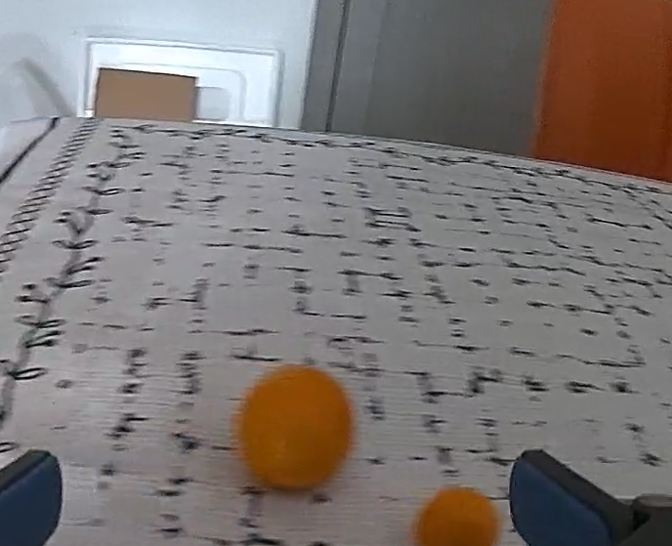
Judging from the image, how far is the tablecloth at (396, 260) from the surface at (328, 30)? Report lengths in cm.

Roughly 140.8 cm in a straight line.

Estimate the camera's range to the tablecloth at (396, 260). Report lengths in cm.

37.1 cm, roughly.

Could you estimate how far the surface at (219, 104) is from the camera? Report lengths in cm.

The surface at (219, 104) sits about 169.7 cm away.

